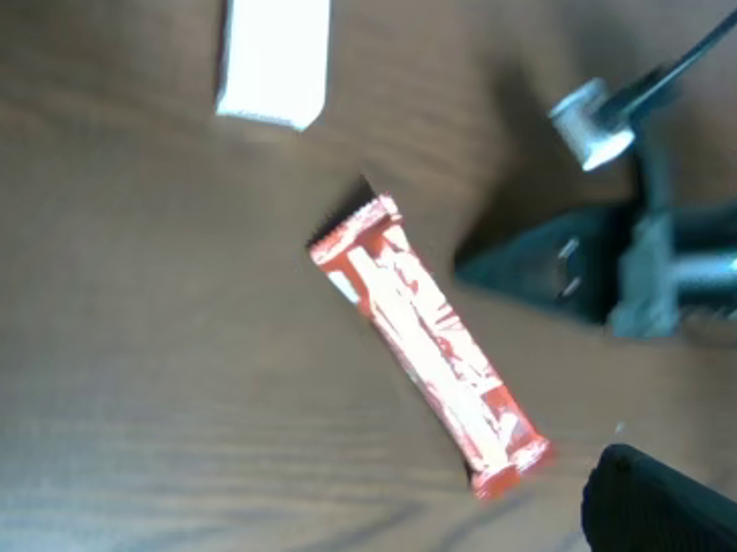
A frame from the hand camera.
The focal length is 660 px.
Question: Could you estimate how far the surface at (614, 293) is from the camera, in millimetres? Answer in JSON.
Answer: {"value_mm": 366}

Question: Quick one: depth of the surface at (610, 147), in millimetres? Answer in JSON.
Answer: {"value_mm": 367}

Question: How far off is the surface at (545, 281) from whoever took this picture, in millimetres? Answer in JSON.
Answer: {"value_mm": 389}

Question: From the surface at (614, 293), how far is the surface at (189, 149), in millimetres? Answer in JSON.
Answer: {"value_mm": 231}

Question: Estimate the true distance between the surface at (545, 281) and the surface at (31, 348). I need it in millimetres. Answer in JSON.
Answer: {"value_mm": 272}

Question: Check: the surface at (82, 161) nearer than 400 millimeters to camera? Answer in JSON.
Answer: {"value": true}

